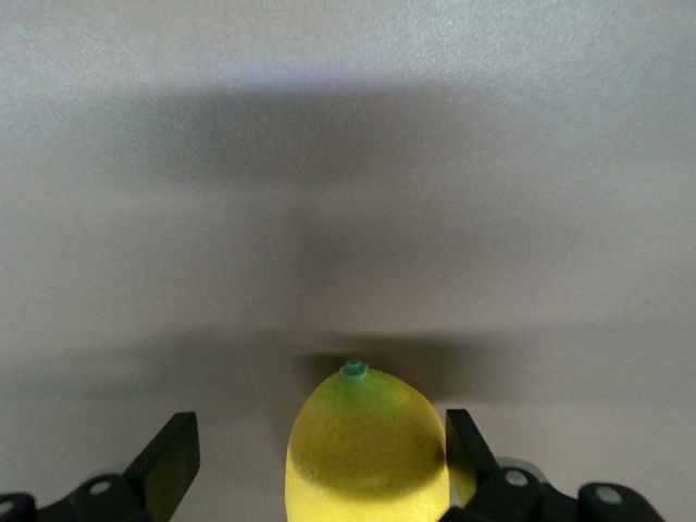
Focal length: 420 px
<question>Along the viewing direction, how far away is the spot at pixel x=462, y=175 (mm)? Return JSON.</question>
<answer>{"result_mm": 140}</answer>
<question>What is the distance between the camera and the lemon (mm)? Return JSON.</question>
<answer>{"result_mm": 133}</answer>
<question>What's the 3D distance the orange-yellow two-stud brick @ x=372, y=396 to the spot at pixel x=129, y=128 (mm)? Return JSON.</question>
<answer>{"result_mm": null}</answer>
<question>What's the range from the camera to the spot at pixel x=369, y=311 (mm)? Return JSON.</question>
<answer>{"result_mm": 163}</answer>
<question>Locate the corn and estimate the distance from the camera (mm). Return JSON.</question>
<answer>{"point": null, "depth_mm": null}</answer>
